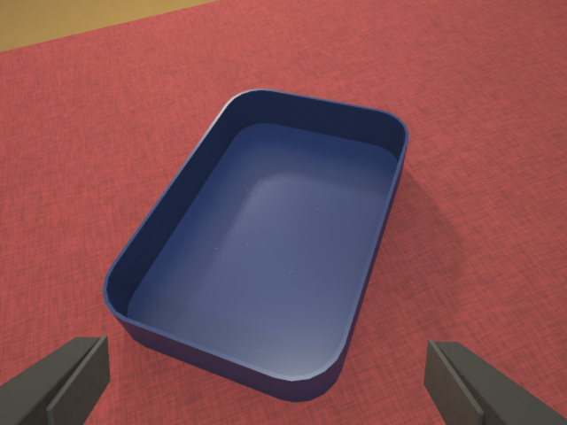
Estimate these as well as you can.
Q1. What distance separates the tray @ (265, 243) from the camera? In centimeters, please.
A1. 31.9 cm

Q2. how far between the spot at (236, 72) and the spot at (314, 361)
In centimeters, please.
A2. 30.9 cm

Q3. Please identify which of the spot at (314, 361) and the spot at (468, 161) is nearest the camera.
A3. the spot at (314, 361)

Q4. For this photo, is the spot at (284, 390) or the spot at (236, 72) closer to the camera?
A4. the spot at (284, 390)

